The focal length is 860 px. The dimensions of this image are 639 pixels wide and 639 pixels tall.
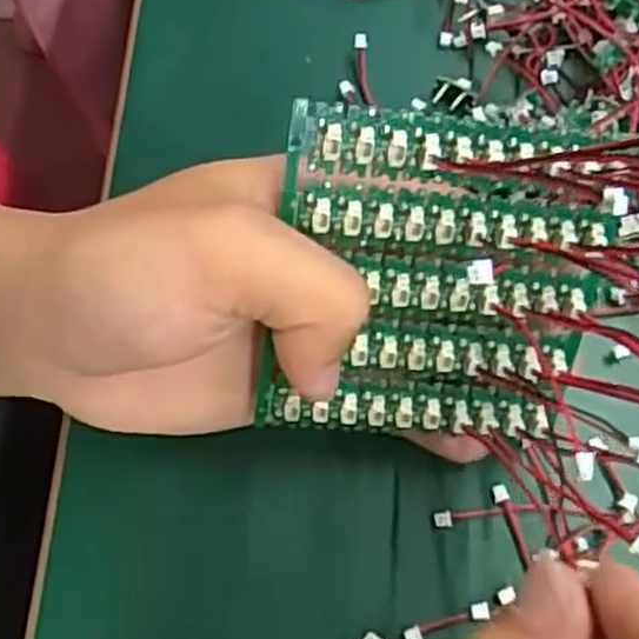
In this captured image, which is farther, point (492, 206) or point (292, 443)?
point (292, 443)

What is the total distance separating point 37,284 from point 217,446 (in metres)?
0.090

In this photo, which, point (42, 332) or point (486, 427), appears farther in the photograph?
point (486, 427)

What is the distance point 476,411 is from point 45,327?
0.374 ft

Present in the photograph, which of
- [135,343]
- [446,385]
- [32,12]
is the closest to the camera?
[135,343]

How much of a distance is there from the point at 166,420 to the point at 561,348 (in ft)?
0.352

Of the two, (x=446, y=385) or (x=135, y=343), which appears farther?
(x=446, y=385)

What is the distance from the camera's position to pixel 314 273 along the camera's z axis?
188 millimetres

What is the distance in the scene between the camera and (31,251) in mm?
207

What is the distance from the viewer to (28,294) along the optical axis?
20.0 cm

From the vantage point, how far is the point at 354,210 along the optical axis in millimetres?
200

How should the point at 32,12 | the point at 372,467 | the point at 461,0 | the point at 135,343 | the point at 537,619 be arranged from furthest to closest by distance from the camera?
the point at 32,12, the point at 461,0, the point at 372,467, the point at 135,343, the point at 537,619

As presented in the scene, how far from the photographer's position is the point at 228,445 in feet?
0.877

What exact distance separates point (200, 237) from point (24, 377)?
77 mm

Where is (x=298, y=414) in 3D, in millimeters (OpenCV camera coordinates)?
(-6, 25, 227)

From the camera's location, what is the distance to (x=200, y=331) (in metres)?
0.191

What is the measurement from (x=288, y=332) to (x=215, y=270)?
23 millimetres

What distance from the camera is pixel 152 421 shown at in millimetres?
234

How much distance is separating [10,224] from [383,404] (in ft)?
0.355

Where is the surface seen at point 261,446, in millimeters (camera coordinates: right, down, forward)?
(-18, 39, 267)

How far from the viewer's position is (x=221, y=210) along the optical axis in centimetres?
18.8

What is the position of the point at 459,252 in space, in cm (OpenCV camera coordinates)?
(3.4, -1.6, 21.2)

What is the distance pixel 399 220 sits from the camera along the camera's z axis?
8.07 inches
